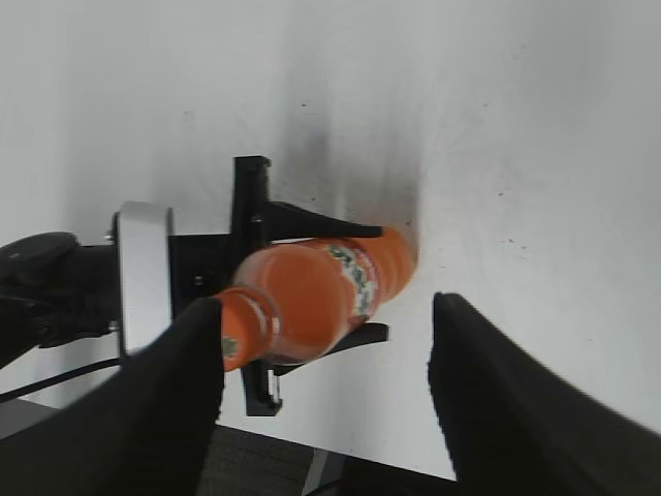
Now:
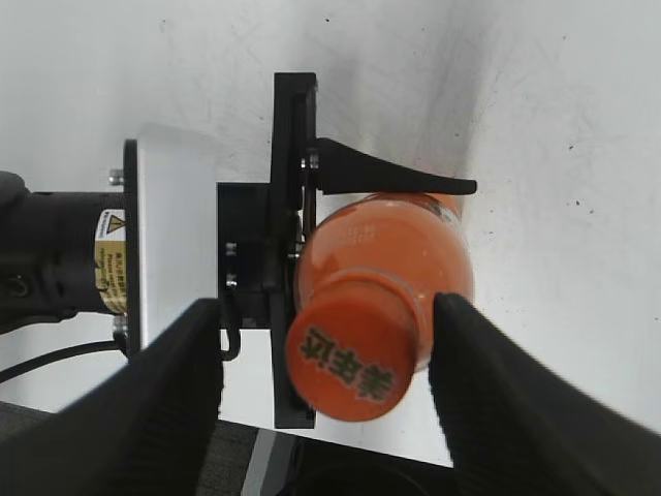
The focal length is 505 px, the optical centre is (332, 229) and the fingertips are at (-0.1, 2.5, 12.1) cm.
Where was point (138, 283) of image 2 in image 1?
[122, 310]
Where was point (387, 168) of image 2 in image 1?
[320, 220]
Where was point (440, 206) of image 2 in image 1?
[348, 246]
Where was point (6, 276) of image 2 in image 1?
[61, 303]
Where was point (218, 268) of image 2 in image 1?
[172, 298]
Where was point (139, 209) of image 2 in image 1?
[121, 259]
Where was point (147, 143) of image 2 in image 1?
[125, 214]
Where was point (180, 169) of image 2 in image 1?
[143, 229]
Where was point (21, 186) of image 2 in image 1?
[72, 242]
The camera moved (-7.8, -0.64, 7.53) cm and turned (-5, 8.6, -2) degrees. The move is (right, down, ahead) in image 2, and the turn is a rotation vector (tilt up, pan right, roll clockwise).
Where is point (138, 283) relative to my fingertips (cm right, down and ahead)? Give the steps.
In image 1: (122, 310)
Lens distortion: small
Without the rotation = (122, 310) rotated by (5, -8.6, 2) degrees = (27, 261)
Shift in x = 27 - 138 = -111 px
Pixels from centre = 27 - 332 = -305 px
Depth = (focal length · move right - pixels from centre · move ahead) / shift = (505 · (-7.8) - (-305) · 7.53) / (-111) = (-3939 - (-2296.65)) / (-111) = -1642.35 / (-111) = 14.8 cm
Right of the camera = (x - centre x) · depth / focal length = (138 - 332) · 14.8 / 505 = -5.7 cm
Down from the camera = (y - centre y) · depth / focal length = (283 - 229) · 14.8 / 505 = 1.6 cm
Offset = (right, down, depth) - fingertips = (-5.7, 1.6, 14.8) - (-0.1, 2.5, 12.1) = (-5.6, -0.9, 2.7) cm
Would closing now pinch that exact spot? no
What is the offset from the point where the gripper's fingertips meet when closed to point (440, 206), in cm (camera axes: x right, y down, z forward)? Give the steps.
In image 1: (348, 246)
Lens distortion: small
Without the rotation = (348, 246) rotated by (5, -8.6, 2) degrees = (272, 201)
Shift in x = 272 - 440 = -168 px
Pixels from centre = 272 - 332 = -60 px
Depth = (focal length · move right - pixels from centre · move ahead) / shift = (505 · (-7.8) - (-60) · 7.53) / (-168) = (-3939 - (-451.8)) / (-168) = -3487.2 / (-168) = 20.8 cm
Right of the camera = (x - centre x) · depth / focal length = (440 - 332) · 20.8 / 505 = 4.4 cm
Down from the camera = (y - centre y) · depth / focal length = (206 - 229) · 20.8 / 505 = -0.9 cm
Offset = (right, down, depth) - fingertips = (4.4, -0.9, 20.8) - (-0.1, 2.5, 12.1) = (4.5, -3.4, 8.7) cm
Would closing now pinch that exact spot? no
